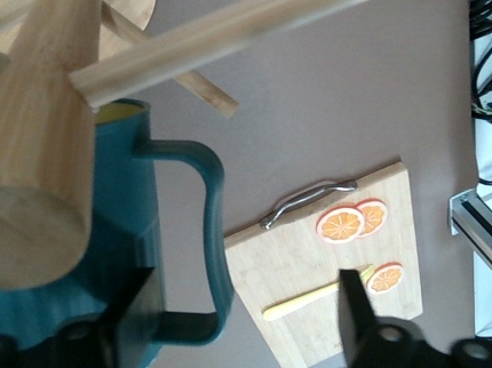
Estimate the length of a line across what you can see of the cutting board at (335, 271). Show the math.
True size ≈ 23.6 cm
Edges: (248, 310), (415, 237)
Size in the image = √((415 - 248)² + (310 - 237)²) = 182 px
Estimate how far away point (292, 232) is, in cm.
50.6
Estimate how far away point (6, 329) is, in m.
0.132
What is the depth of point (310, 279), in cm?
56.4
